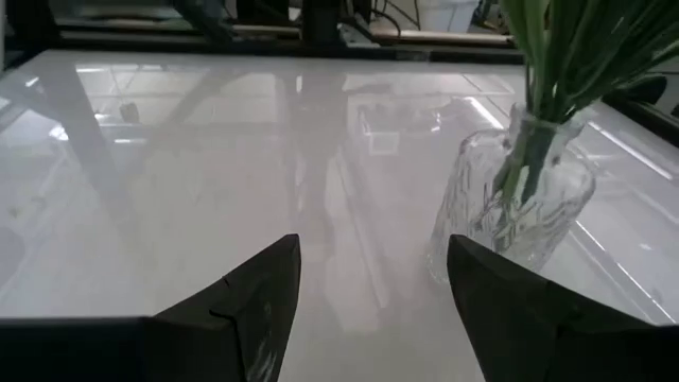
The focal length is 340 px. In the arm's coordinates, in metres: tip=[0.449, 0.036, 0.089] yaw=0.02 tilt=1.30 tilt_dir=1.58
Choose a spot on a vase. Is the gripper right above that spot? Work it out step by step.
Vase: pixel (520, 190)
Spot straight below the gripper: below the picture
Offset right in the picture ≈ 0.067 m
Offset up in the picture ≈ 0.044 m
Picture right, in the arm's axes = (cos(yaw), sin(yaw)) = (cos(0.02), sin(0.02)) = (1.000, 0.020)
Picture up, in the arm's axes = (-sin(yaw), cos(yaw)) = (-0.020, 1.000)
Move = offset right * picture right + offset up * picture up = 0.067 * (1.000, 0.020) + 0.044 * (-0.020, 1.000) = (0.066, 0.045) m
Goal = tip + move = (0.449, 0.036) + (0.066, 0.045) = (0.515, 0.081) m
Distance to move = sqrt(0.066^2 + 0.045^2) = 0.080 m
Lined up (within 0.02 m)? 0.080 >= 0.02, so no
